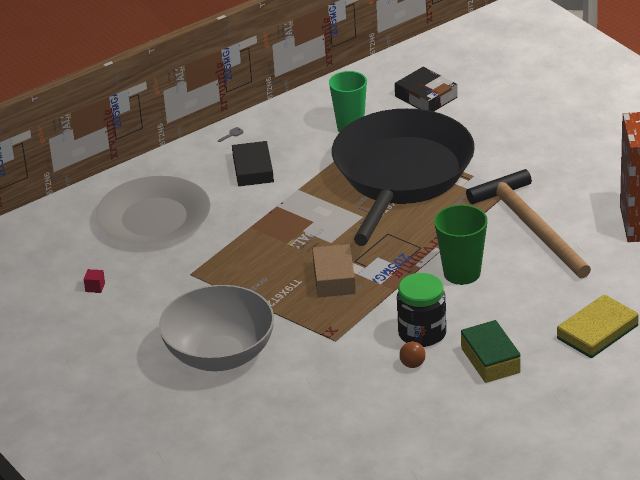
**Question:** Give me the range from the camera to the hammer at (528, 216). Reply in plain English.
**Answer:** Measured from the camera, the hammer at (528, 216) is 3.77 metres away.

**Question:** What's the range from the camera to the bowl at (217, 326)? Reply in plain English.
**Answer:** The bowl at (217, 326) sits 3.62 metres from the camera.

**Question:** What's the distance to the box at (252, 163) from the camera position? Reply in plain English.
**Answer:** The image puts the box at (252, 163) at a depth of 3.94 metres.

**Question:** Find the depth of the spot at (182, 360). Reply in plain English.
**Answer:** The spot at (182, 360) has a depth from the camera of 3.51 metres.

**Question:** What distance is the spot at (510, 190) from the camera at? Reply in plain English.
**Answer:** The spot at (510, 190) has a depth from the camera of 3.83 metres.

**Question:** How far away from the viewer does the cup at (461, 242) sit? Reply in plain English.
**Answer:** The cup at (461, 242) is at a depth of 3.62 metres.

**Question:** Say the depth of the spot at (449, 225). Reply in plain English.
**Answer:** Relative to the camera, the spot at (449, 225) sits at a depth of 3.69 metres.

